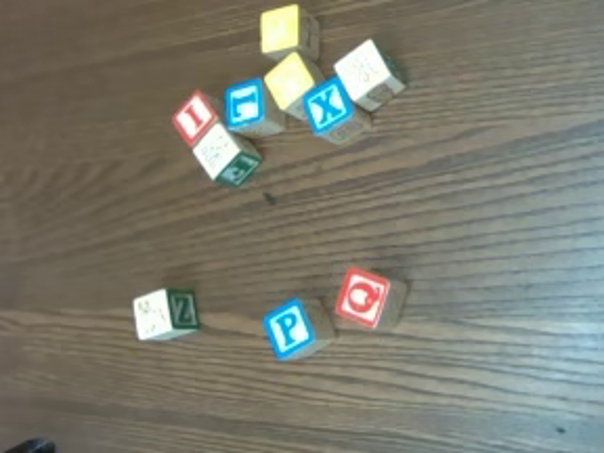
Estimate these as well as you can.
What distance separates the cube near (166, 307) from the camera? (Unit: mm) 472
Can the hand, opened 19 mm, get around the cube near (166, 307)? Nope.
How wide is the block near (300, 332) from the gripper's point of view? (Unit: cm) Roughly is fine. 4
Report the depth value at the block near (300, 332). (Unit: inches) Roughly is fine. 17
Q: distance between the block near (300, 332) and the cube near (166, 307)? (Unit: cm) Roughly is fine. 11
